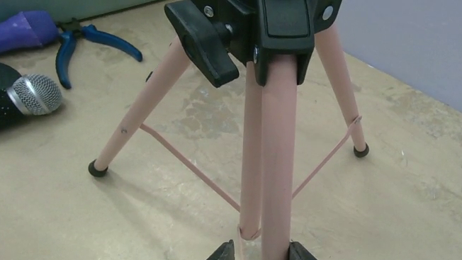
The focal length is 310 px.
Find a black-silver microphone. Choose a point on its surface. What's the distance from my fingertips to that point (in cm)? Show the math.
Where the fingertips would meet: at (260, 249), depth: about 14.6 cm
Black-silver microphone: at (31, 98), depth: about 37.0 cm
Ahead = object depth - fingertip depth = 37.0 - 14.6 = 22.4 cm
Right of the fingertips: about -28.3 cm
Down from the fingertips: about -12.7 cm
Straight-line distance = sqrt(ahead^2 + right^2 + down^2) = sqrt(22.4^2 + (-28.3)^2 + (-12.7)^2) = 38.3 cm
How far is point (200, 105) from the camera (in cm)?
44.1
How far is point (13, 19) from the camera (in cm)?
43.7
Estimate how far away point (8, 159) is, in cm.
36.6
